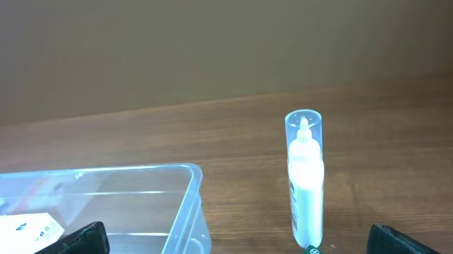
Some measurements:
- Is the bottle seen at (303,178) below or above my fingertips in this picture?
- In the picture, the bottle seen at (303,178) is above the fingertips.
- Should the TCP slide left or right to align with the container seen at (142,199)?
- Measured against the claw, the container seen at (142,199) lies left.
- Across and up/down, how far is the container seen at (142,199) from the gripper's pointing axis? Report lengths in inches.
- Aligning the claw with the container seen at (142,199) in the gripper's own frame takes 4 in left and 5 in down.
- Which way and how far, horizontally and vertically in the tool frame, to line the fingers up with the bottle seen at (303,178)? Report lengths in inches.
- The in-plane displacement from the gripper axis to the bottle seen at (303,178) amounts to 2 in right and 2 in down.
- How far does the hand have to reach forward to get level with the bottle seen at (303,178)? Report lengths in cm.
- Measured along the approach axis, the fingertips are short of the bottle seen at (303,178) by 11 cm.
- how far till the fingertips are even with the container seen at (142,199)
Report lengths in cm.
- The gripper's remaining advance to be level with the container seen at (142,199) is 17 cm.
